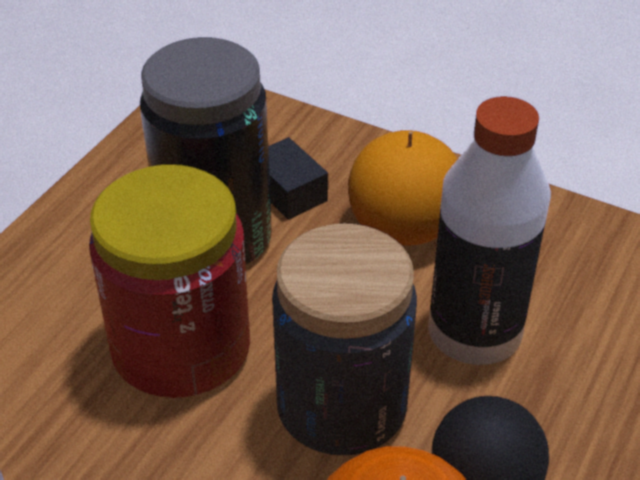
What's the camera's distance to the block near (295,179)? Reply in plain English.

Maybe 0.68 m.

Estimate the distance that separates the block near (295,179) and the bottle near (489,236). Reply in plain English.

Around 0.18 m.

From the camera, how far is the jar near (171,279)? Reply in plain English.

0.53 m, roughly.

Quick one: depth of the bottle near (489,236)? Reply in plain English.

Approximately 0.54 m.

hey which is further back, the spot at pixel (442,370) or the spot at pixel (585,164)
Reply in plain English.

The spot at pixel (585,164) is the more distant one.

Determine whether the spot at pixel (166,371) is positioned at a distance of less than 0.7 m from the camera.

Yes.

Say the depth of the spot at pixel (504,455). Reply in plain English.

The depth is 0.50 m.

